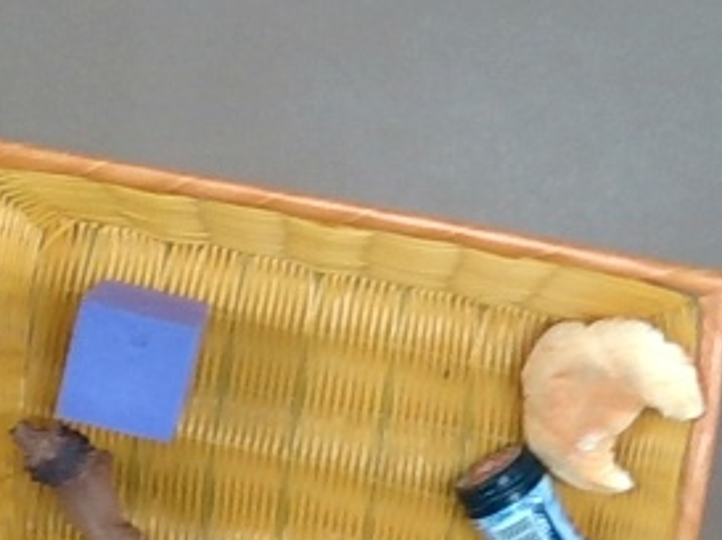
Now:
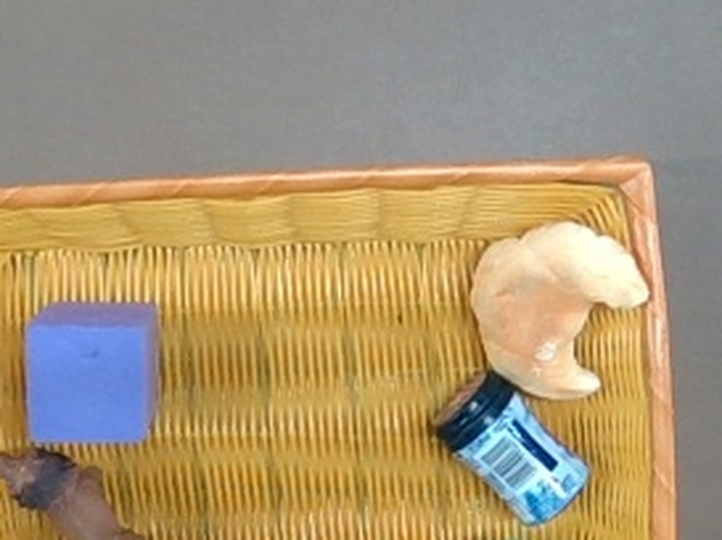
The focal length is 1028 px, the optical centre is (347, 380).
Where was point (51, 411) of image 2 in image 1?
[86, 392]
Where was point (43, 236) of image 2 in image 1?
[114, 213]
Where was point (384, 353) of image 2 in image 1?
[423, 404]
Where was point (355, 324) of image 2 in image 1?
[401, 369]
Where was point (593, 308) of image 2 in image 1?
[644, 410]
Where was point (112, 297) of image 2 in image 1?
[166, 287]
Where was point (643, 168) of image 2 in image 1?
out of view
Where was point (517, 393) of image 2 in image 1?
[547, 475]
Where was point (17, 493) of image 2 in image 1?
[32, 465]
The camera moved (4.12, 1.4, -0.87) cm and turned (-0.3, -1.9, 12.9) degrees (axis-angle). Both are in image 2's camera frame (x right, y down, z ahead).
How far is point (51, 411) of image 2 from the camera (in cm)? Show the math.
Match in image 1: (86, 392)
Lens distortion: small
Without the rotation = (86, 392) rotated by (0.3, 1.9, -12.9) degrees = (130, 440)
Disparity in x = 130 − 51 = 79 px
Pixels from centre = 130 − 347 = -217 px
Depth = (focal length × move right − pixels from centre × move ahead) / disparity = (1028 × 4.12 − (-217) × (-0.87)) / 79 = (4235.36 − 188.79) / 79 = 4046.57 / 79 = 51.2 cm
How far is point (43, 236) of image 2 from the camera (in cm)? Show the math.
Match in image 1: (114, 213)
Lens distortion: small
Without the rotation = (114, 213) rotated by (0.3, 1.9, -12.9) degrees = (117, 261)
Disparity in x = 117 − 43 = 74 px
Pixels from centre = 117 − 347 = -230 px
Depth = (focal length × move right − pixels from centre × move ahead) / disparity = (1028 × 4.12 − (-230) × (-0.87)) / 74 = (4235.36 − 200.1) / 74 = 4035.26 / 74 = 54.5 cm
